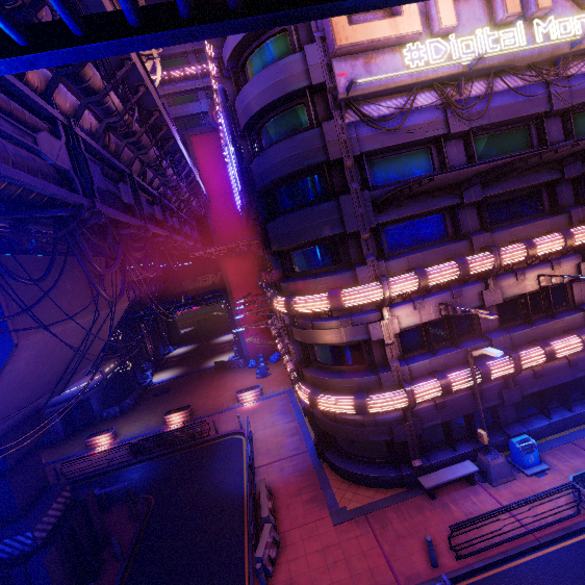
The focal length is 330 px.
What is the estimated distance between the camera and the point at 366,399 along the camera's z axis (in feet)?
47.0

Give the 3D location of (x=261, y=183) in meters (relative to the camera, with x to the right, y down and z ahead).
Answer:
(-1.45, -5.16, 15.50)

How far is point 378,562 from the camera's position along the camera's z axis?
12.3 metres

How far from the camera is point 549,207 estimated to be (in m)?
15.8

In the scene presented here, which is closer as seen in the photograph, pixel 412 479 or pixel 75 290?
pixel 75 290

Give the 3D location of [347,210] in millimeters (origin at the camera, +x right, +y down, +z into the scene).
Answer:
(2235, -3387, 13619)

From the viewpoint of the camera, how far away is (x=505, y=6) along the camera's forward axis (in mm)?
12296

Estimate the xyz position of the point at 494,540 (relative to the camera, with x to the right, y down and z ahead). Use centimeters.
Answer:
(706, 864, 1210)

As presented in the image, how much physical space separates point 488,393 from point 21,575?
2021 cm

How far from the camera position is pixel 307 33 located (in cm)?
1322

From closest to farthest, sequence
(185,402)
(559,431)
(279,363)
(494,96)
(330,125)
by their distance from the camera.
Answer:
(330,125) → (494,96) → (559,431) → (185,402) → (279,363)

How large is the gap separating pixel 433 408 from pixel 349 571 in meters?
7.09

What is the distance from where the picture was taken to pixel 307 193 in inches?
578

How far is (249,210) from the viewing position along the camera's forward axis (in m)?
24.8

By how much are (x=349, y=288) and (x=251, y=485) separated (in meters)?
10.9

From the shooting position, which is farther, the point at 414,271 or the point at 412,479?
the point at 412,479

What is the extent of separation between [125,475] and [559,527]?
23.1 m

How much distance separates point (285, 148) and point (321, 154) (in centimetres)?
158

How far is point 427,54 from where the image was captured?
41.5ft

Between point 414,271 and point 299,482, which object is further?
point 299,482

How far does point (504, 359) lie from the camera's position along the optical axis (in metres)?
14.8

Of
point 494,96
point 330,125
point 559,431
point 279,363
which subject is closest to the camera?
point 330,125

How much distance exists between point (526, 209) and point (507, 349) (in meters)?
6.64
